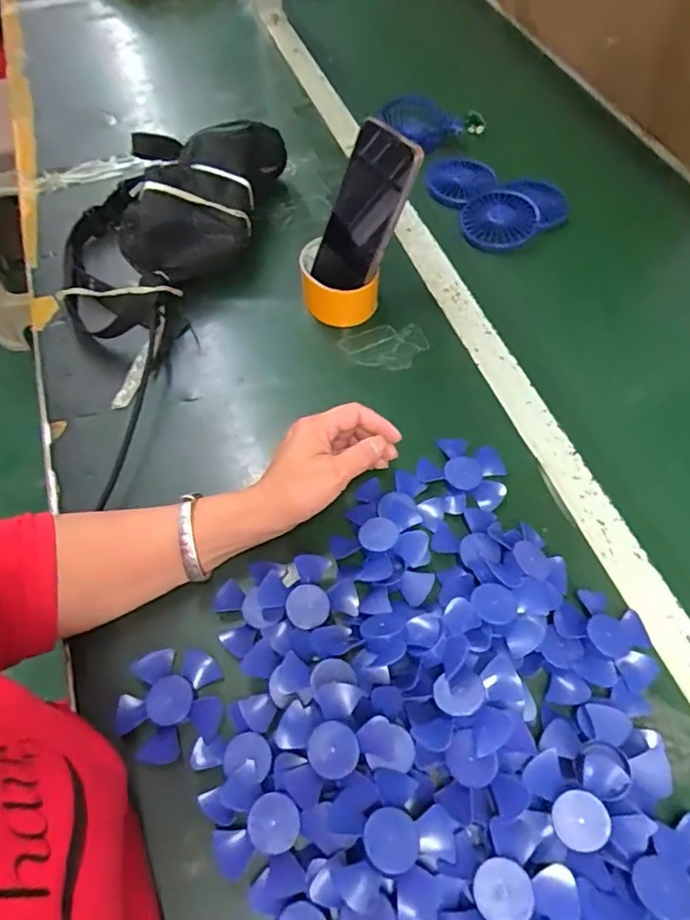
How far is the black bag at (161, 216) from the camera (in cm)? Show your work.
Edges: (239, 119), (98, 339)
Real span ≈ 29.3 cm
Span in pixels = √((239 - 98)² + (339 - 119)²) = 261 px
Focal length ≈ 570 px
Distance = focal length · real span / span in pixels = 570 · 29.3 / 261 = 64.0 cm
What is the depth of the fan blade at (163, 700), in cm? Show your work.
Edges: (166, 649), (166, 765)
Real span ≈ 8.1 cm
Span in pixels = 765 - 649 = 116 px
Distance = focal length · real span / span in pixels = 570 · 8.1 / 116 = 39.8 cm
